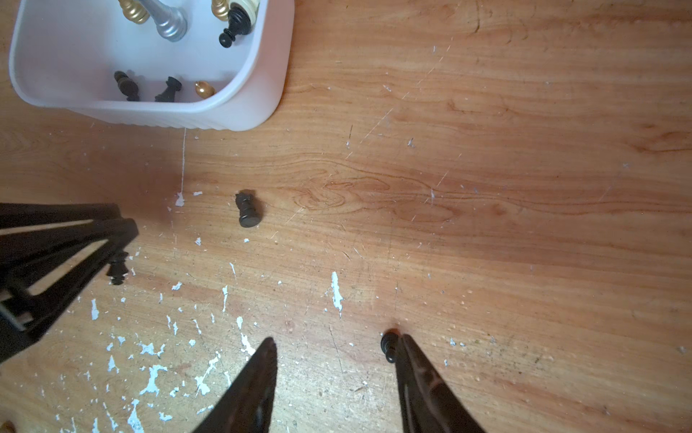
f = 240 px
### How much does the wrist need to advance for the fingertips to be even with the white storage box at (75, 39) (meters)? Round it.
The forward offset of the white storage box at (75, 39) from the gripper's fingertips along the gripper's axis is 0.23 meters.

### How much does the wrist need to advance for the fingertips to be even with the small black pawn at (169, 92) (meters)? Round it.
The forward offset of the small black pawn at (169, 92) from the gripper's fingertips along the gripper's axis is 0.20 meters.

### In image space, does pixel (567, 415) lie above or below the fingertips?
In the camera image, pixel (567, 415) is below the fingertips.

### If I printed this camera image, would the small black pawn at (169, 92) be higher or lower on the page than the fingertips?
In the camera image, the small black pawn at (169, 92) appears higher than the fingertips.

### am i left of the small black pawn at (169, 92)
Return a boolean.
false

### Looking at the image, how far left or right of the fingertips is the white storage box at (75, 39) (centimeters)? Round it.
The left-right offset of the white storage box at (75, 39) with respect to the end effector is 27 centimeters to the left.

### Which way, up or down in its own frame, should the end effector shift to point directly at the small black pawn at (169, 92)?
In the gripper's frame, pointing straight at the small black pawn at (169, 92) requires the gripper to move up.

